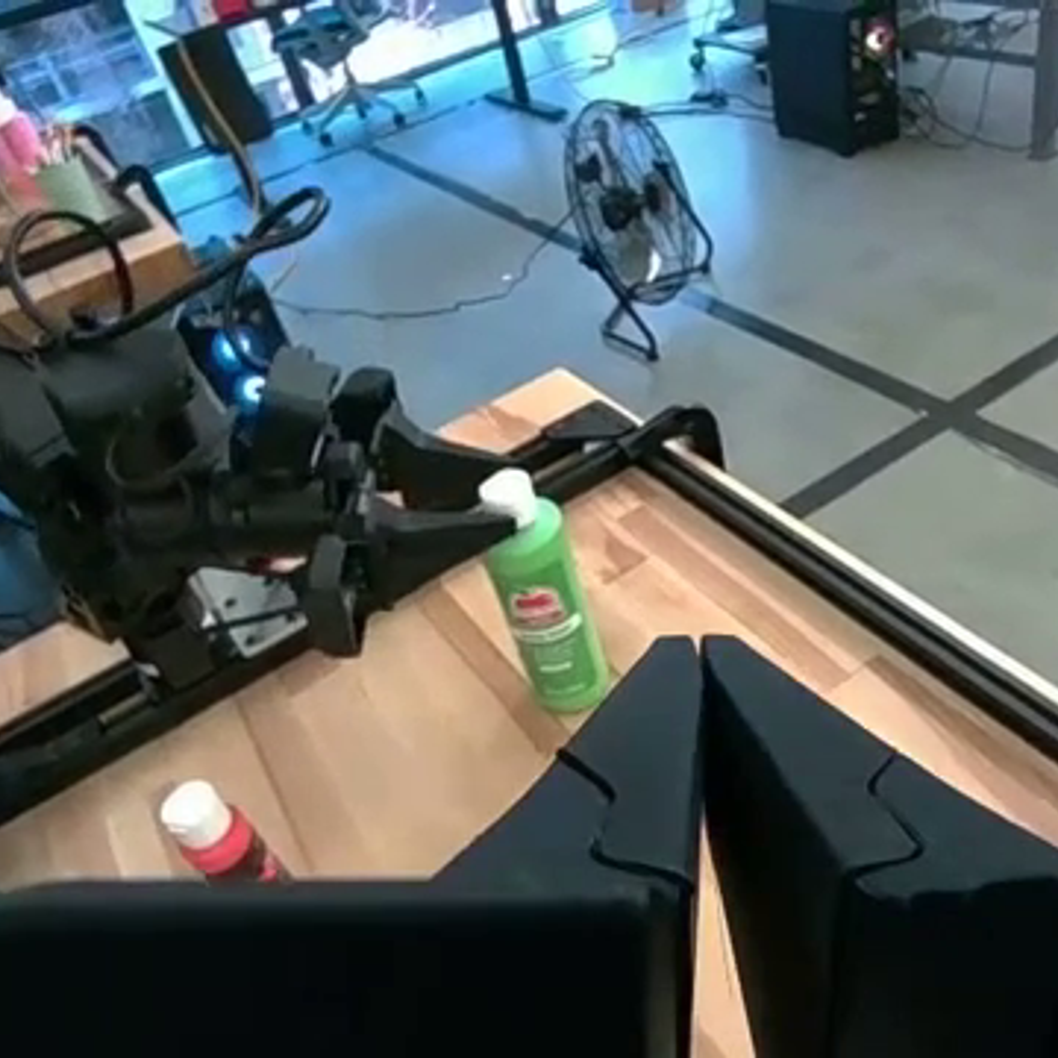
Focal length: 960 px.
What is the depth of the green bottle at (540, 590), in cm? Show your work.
True span ≈ 4.6 cm
Edges: (500, 603), (579, 579)
Span in pixels = √((579 − 500)² + (603 − 579)²) = 83 px
Depth = focal length × true span ÷ span in pixels = 960 × 4.6 ÷ 83 = 53.2 cm
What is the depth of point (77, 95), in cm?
410.7
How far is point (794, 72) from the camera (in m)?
3.487
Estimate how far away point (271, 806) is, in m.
0.583
